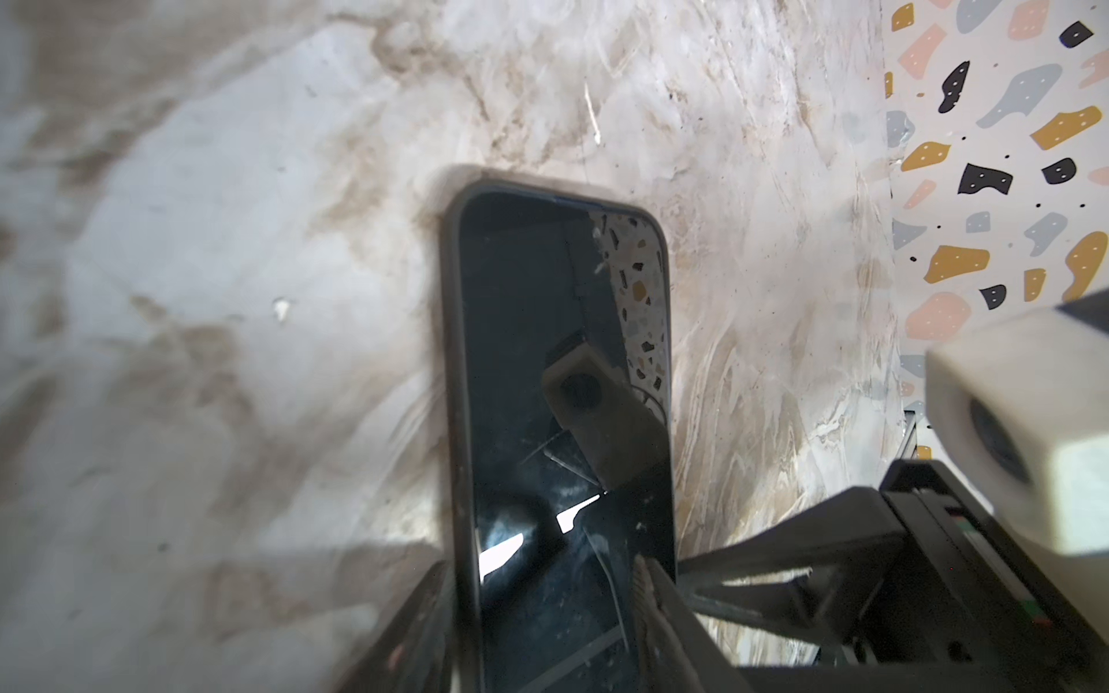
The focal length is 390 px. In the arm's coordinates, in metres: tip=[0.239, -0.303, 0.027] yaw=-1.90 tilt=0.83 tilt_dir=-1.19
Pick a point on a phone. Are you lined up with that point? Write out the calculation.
Phone: pixel (540, 311)
Going straight down, the gripper lands at: (523, 577)
Offset right in the image: about 0.005 m
Offset up in the image: about 0.065 m
Image right, in the arm's axes = (cos(yaw), sin(yaw)) = (cos(-1.90), sin(-1.90)) = (-0.323, -0.946)
Image up, in the arm's axes = (-sin(yaw), cos(yaw)) = (0.946, -0.323)
Move = offset right * image right + offset up * image up = 0.005 * (-0.323, -0.946) + 0.065 * (0.946, -0.323) = (0.060, -0.026) m
New position = tip + move = (0.239, -0.303) + (0.060, -0.026) = (0.299, -0.329) m
Distance to move = sqrt(0.060^2 + (-0.026)^2) = 0.065 m
Lined up (within 0.02 m)? 0.065 >= 0.02, so no
